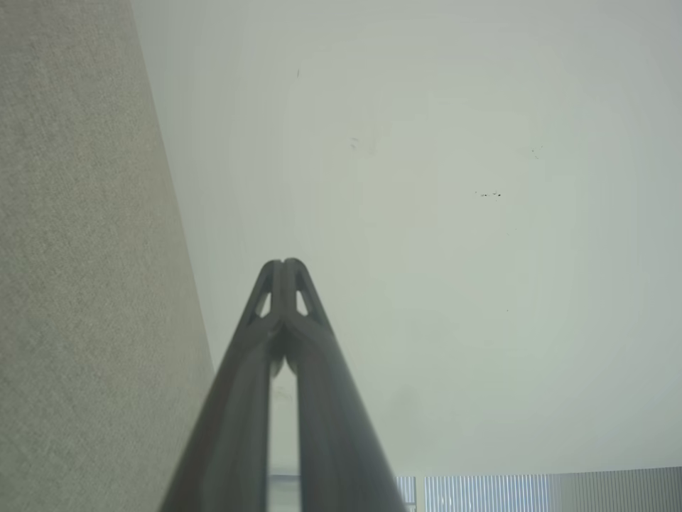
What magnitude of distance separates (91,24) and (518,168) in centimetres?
64.6

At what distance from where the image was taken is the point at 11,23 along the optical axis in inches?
5.47

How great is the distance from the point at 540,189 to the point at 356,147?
1.164 ft

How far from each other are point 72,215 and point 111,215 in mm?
44

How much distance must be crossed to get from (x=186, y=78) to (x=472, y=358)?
88.7cm

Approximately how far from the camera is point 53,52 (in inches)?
6.64

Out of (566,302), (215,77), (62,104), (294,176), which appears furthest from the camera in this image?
(566,302)

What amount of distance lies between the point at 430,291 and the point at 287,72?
0.53 m

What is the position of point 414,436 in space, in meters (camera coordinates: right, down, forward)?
(0.206, 0.514, 1.026)

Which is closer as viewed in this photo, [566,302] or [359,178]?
[359,178]

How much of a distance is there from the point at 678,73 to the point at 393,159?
0.47 m

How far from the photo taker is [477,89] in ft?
1.80

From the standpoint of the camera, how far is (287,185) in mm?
595

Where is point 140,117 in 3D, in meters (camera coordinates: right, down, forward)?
(-0.173, -0.120, 0.277)

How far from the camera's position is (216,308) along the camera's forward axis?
74.0cm

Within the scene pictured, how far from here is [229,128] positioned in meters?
0.52

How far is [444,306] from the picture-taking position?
81.6cm

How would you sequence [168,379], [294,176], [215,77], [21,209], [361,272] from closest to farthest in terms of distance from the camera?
[21,209] → [168,379] → [215,77] → [294,176] → [361,272]

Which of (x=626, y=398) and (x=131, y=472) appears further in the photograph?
(x=626, y=398)

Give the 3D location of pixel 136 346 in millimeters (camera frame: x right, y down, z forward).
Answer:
(-167, 75, 267)

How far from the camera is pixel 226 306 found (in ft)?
2.42

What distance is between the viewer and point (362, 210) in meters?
0.64

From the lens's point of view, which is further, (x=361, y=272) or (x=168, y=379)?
(x=361, y=272)
